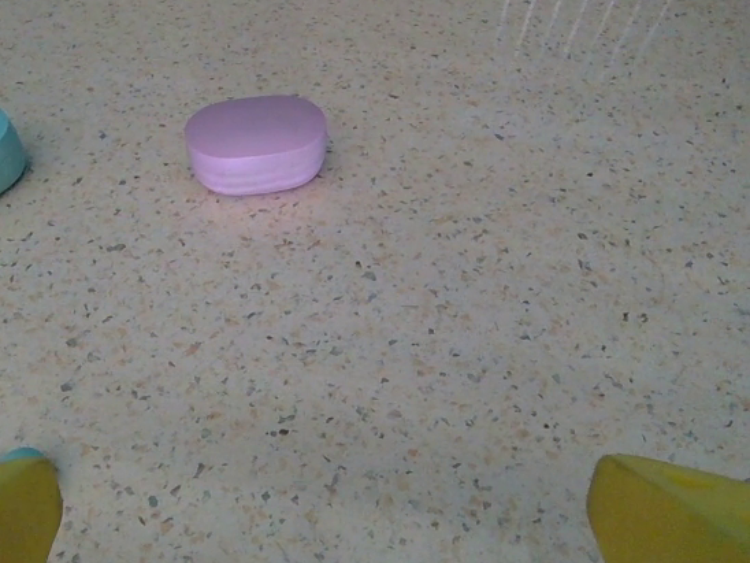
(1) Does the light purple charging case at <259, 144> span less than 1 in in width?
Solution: Nope
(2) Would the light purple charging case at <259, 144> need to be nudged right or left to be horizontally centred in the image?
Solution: Right
